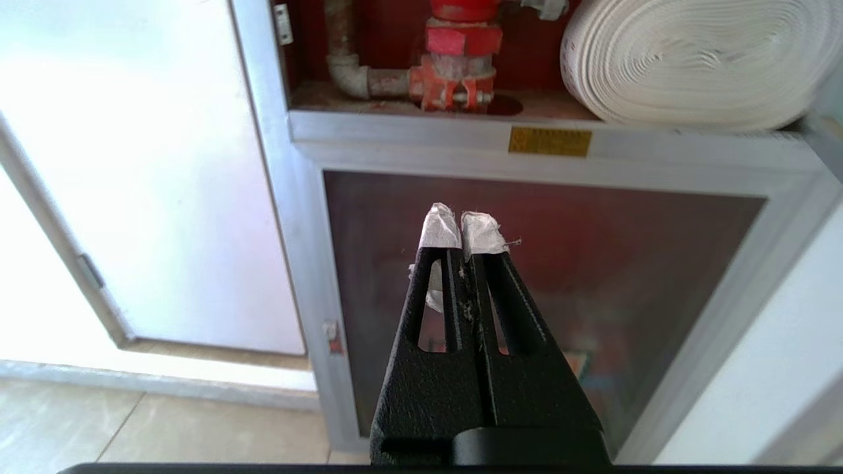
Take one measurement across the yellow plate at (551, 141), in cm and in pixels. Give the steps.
Physical span ≈ 9.3 cm
Edge pixels: (509, 138), (590, 144)
Span in pixels = sqrt((590 - 509)^2 + (144 - 138)^2) = 81 px
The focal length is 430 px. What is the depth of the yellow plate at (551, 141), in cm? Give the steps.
Distance from the camera = focal length * physical span / span in pixels = 430 * 9.3 / 81 = 49.4 cm
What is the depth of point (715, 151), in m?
0.472
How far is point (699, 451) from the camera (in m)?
0.747
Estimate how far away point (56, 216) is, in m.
0.951
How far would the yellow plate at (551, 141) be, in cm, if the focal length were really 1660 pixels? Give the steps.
Distance from the camera = focal length * physical span / span in pixels = 1660 * 9.3 / 81 = 190.6 cm
